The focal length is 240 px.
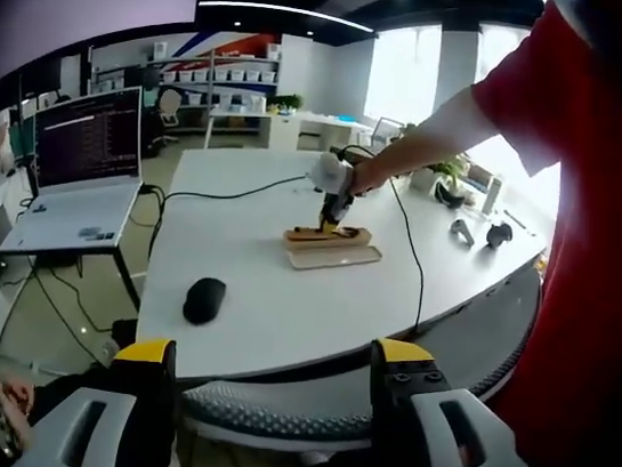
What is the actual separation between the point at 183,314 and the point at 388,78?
4430mm

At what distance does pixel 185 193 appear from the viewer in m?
0.69

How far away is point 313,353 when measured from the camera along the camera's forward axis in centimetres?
35.5

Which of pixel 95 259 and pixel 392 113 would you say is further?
pixel 392 113

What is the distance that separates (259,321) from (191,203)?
0.47 meters

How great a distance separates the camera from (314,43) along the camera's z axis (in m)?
4.33

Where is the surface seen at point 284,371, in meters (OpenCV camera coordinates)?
(-0.035, 0.214, 0.329)

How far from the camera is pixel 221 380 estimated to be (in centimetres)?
29.0

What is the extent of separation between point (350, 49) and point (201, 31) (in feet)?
11.51

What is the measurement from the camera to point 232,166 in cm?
99.5

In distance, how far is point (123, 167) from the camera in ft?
1.45

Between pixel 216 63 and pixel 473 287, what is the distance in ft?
19.31

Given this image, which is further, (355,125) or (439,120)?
(355,125)

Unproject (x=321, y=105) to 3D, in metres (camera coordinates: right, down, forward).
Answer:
(0.311, -3.038, 5.197)

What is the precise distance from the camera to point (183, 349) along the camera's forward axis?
1.001ft

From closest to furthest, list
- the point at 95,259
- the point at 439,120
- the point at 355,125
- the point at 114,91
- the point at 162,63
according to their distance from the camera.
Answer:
the point at 439,120 < the point at 114,91 < the point at 95,259 < the point at 355,125 < the point at 162,63

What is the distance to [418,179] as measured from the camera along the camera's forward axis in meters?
1.17

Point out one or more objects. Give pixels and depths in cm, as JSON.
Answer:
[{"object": "laptop", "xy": [80, 171], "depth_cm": 38.6}, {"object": "case", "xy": [334, 251], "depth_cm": 59.3}]
